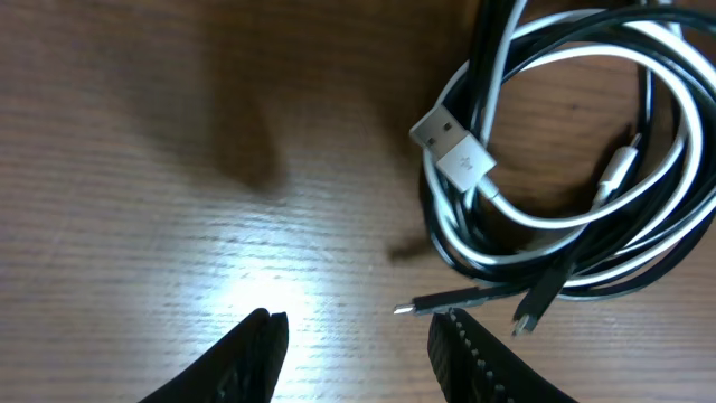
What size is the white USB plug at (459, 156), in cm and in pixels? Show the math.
Actual size ≈ 2.6 cm
Endpoints: (421, 118), (481, 178)
Size in the image = sqrt((481 - 421)^2 + (178 - 118)^2) = 85 px
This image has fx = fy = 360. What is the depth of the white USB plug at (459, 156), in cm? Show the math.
Depth = focal length * actual size / size in the image = 360 * 2.6 / 85 = 11.0 cm
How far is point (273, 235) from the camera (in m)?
0.130
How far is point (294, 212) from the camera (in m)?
0.129
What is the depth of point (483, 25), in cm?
10.2
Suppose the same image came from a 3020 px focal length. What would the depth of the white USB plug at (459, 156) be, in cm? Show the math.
Depth = focal length * actual size / size in the image = 3020 * 2.6 / 85 = 92.4 cm
